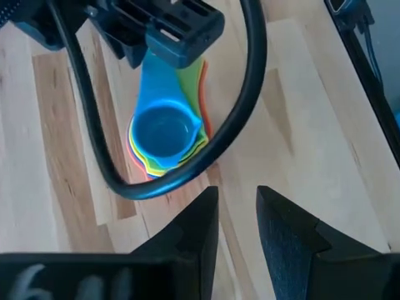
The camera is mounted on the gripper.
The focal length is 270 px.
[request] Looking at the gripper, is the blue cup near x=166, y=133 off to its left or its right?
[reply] I'd say left.
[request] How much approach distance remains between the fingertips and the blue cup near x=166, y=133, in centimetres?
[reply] Approximately 16.3 centimetres.
